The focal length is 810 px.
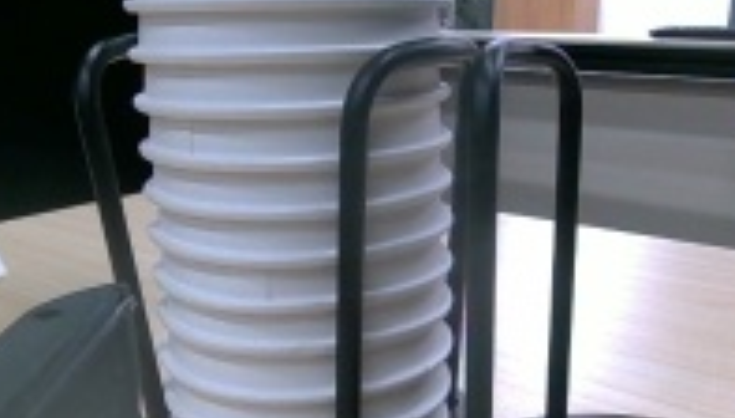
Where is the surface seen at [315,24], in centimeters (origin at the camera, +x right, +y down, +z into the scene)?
(-1.2, -4.2, 18.9)

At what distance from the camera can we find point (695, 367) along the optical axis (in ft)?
1.04

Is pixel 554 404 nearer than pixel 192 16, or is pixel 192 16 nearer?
pixel 192 16

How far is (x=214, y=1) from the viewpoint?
185mm

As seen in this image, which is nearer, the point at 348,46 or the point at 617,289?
the point at 348,46

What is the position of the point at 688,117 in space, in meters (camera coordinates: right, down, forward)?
(0.563, -0.158, 1.421)

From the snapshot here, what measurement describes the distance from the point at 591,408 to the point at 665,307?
12.0 cm

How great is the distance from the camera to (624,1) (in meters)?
4.32

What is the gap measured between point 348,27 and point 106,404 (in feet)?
0.41

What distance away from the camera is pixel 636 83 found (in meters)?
1.47

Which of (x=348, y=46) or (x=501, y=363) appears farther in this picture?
(x=501, y=363)

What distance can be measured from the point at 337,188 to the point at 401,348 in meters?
0.05

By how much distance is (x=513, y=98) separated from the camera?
5.390 ft

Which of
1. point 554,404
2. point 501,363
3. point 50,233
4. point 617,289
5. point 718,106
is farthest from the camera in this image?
point 718,106

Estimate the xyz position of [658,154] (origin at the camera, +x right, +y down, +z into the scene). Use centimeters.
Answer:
(53.1, -9.6, 147.4)

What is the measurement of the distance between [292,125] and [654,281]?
291 millimetres

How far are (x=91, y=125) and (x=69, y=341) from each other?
15.1 cm

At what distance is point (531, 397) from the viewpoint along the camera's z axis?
0.967 ft

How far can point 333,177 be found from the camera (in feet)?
0.64

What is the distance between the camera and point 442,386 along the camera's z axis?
23.2cm

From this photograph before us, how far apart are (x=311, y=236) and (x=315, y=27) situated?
0.05m

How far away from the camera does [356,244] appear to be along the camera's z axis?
19.1 cm

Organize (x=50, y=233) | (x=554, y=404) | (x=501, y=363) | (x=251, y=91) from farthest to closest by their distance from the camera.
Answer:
(x=50, y=233) → (x=501, y=363) → (x=554, y=404) → (x=251, y=91)
